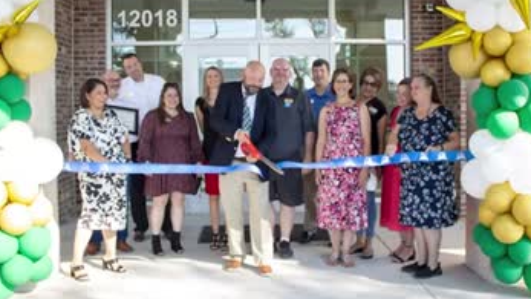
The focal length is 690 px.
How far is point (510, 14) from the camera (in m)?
4.863
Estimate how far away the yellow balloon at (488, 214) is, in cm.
510.2
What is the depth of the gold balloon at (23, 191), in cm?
481.6
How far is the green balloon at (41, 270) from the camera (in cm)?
500.0
